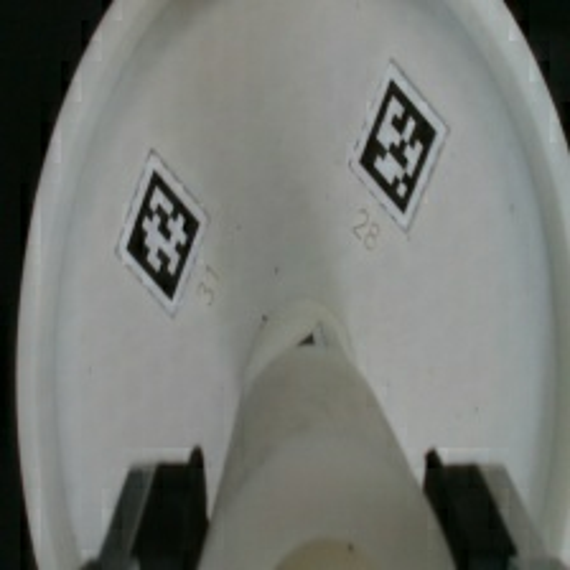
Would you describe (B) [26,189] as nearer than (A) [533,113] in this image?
No

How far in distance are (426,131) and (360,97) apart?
0.97 inches

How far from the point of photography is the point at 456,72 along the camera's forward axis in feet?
0.461

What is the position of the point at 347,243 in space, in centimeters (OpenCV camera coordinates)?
(2.2, -0.8, 15.0)

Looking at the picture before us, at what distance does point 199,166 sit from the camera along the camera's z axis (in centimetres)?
15.0

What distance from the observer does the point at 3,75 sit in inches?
6.08

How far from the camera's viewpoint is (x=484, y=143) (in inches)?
5.62

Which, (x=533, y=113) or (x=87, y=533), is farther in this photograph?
(x=87, y=533)

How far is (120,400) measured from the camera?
0.158 metres

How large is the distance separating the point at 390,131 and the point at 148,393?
0.353ft

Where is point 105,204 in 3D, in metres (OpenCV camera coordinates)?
(-0.069, -0.016, 0.151)

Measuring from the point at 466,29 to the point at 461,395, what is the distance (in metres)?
0.074

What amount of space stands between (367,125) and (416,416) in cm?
6.4

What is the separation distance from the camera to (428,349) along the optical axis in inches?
5.97

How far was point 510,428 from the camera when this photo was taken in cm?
15.2

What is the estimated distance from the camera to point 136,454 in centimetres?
15.9

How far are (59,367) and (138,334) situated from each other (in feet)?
0.096

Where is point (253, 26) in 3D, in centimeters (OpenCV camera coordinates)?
(-1.3, -5.1, 14.4)

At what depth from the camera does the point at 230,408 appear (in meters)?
0.157

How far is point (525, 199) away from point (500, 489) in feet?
0.284
